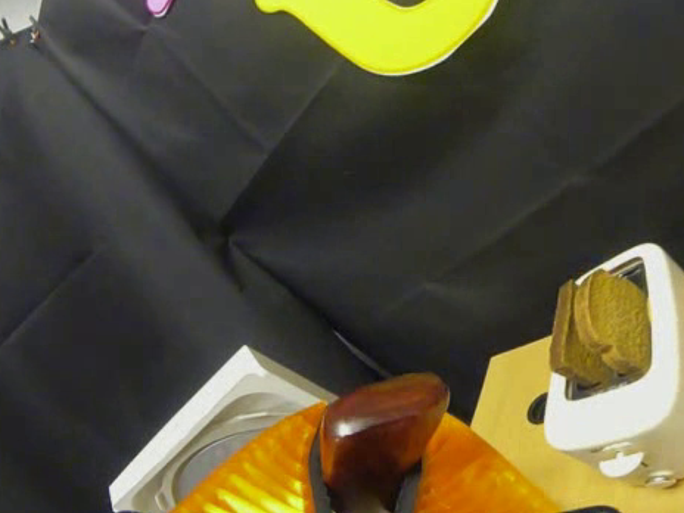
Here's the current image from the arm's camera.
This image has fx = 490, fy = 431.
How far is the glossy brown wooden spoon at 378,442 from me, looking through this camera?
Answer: Approximately 9.6 centimeters.
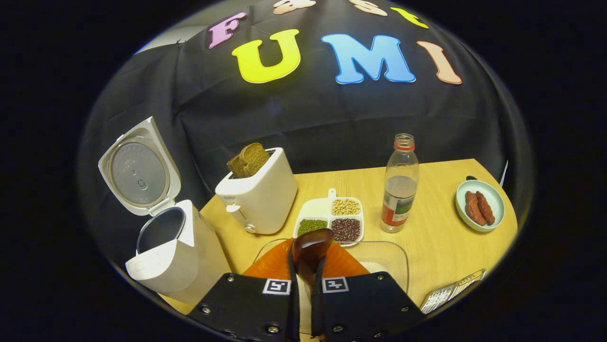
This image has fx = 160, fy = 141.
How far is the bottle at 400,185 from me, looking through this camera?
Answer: Approximately 20.7 centimeters.
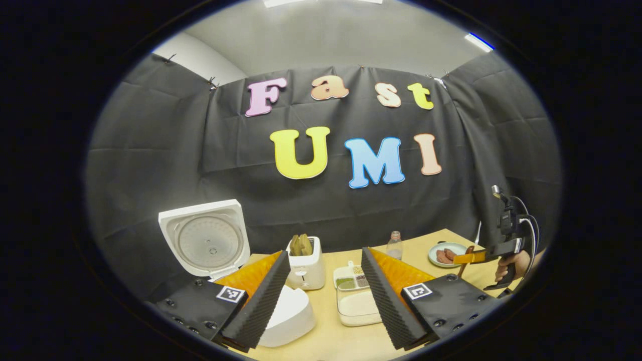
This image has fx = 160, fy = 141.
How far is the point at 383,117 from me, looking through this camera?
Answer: Approximately 88.2 centimeters.
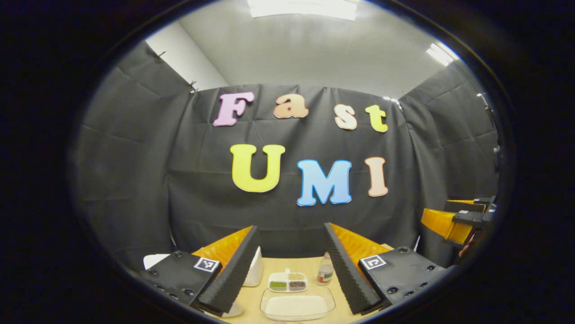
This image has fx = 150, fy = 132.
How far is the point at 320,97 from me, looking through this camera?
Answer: Approximately 97.6 centimeters.
